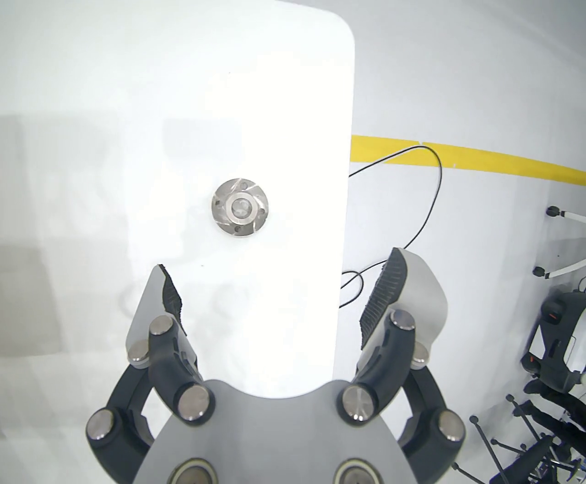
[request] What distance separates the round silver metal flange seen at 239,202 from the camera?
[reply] About 0.218 m.
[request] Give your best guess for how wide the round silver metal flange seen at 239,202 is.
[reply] Looks like 0.056 m.
